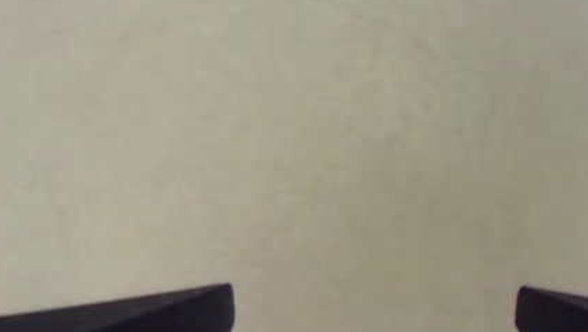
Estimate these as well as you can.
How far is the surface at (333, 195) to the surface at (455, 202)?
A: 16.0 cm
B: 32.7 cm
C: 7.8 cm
C

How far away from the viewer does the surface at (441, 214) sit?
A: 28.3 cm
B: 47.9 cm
A

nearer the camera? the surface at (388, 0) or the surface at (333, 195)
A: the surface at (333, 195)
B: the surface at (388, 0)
A

